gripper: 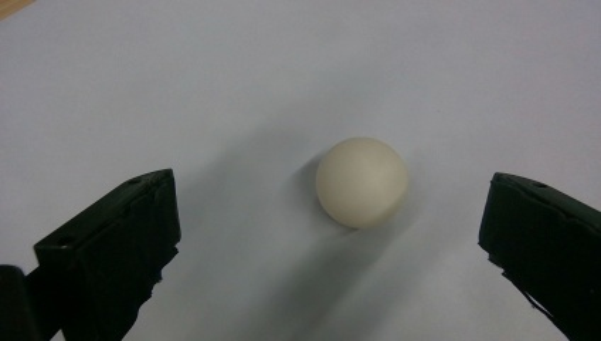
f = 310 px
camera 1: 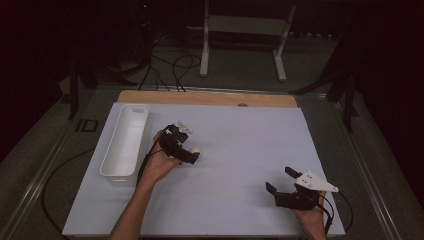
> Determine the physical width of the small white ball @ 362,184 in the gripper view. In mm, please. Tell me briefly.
Something like 39 millimeters.
